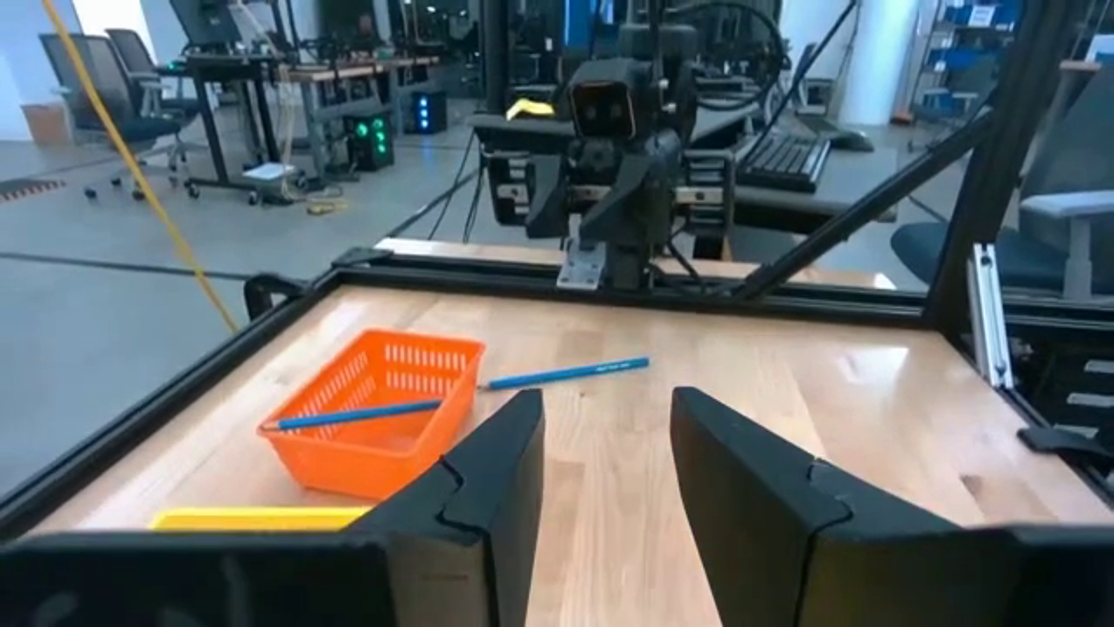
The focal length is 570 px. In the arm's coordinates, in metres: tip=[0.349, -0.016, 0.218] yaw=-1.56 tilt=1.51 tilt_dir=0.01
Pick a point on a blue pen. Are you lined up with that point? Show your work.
Blue pen: pixel (629, 364)
Going straight down, the gripper lands: below the image
Error right in the image ≈ 0.062 m
Error up in the image ≈ 0.396 m
Image right, in the arm's axes = (cos(yaw), sin(yaw)) = (cos(-1.56), sin(-1.56)) = (0.011, -1.000)
Image up, in the arm's axes = (-sin(yaw), cos(yaw)) = (1.000, 0.011)
Move = error right × image right + error up × image up = 0.062 × (0.011, -1.000) + 0.396 × (1.000, 0.011) = (0.397, -0.058) m
Goal = tip + move = (0.349, -0.016) + (0.397, -0.058) = (0.746, -0.074) m
Length of the move = √(0.397² + (-0.058)²) = 0.401 m
Lined up (within 0.02 m)? 0.401 ≥ 0.02, so no
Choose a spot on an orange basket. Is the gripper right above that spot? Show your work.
Orange basket: pixel (361, 458)
Going straight down, the gripper lands: below the image
Error right in the image ≈ -0.135 m
Error up in the image ≈ 0.203 m
Image right, in the arm's axes = (cos(yaw), sin(yaw)) = (cos(-1.56), sin(-1.56)) = (0.011, -1.000)
Image up, in the arm's axes = (-sin(yaw), cos(yaw)) = (1.000, 0.011)
Move = error right × image right + error up × image up = -0.135 × (0.011, -1.000) + 0.203 × (1.000, 0.011) = (0.202, 0.137) m
Goal = tip + move = (0.349, -0.016) + (0.202, 0.137) = (0.551, 0.121) m
Length of the move = √(0.202² + 0.137²) = 0.244 m
Lined up (within 0.02 m)? 0.244 ≥ 0.02, so no
